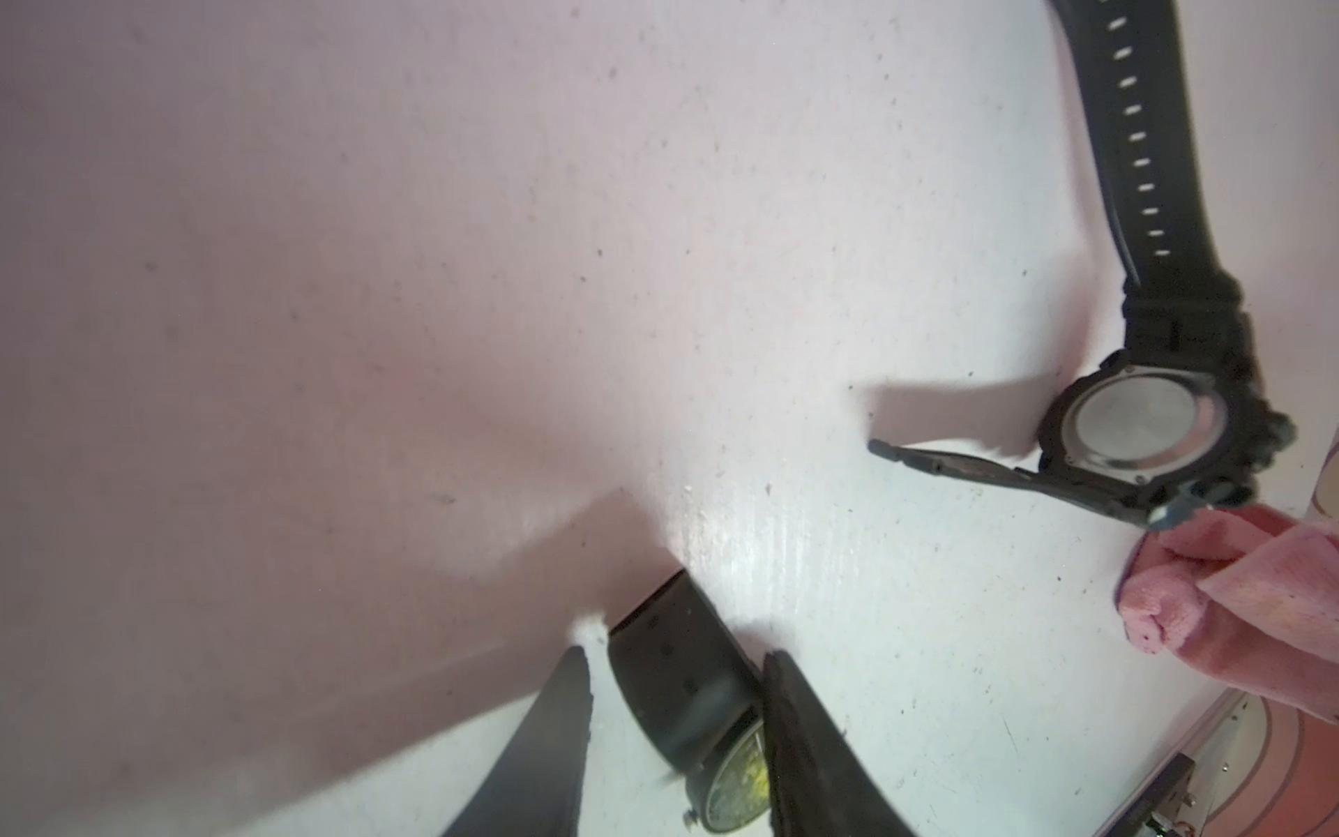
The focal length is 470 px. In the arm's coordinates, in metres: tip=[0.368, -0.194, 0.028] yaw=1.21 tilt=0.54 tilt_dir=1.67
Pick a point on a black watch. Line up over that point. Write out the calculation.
Black watch: at (1160, 434)
Where the gripper would land: (672, 677)
Offset right in the image ≈ 0.150 m
Offset up in the image ≈ 0.033 m
Image right, in the arm's axes = (cos(yaw), sin(yaw)) = (cos(1.21), sin(1.21)) = (0.353, 0.936)
Image up, in the arm's axes = (-sin(yaw), cos(yaw)) = (-0.936, 0.353)
Move = offset right × image right + offset up × image up = 0.150 × (0.353, 0.936) + 0.033 × (-0.936, 0.353) = (0.022, 0.152) m
Goal = tip + move = (0.368, -0.194) + (0.022, 0.152) = (0.390, -0.042) m
Length of the move = √(0.022² + 0.152²) = 0.154 m
Lined up before the move (within 0.02 m)? 0.154 ≥ 0.02, so no
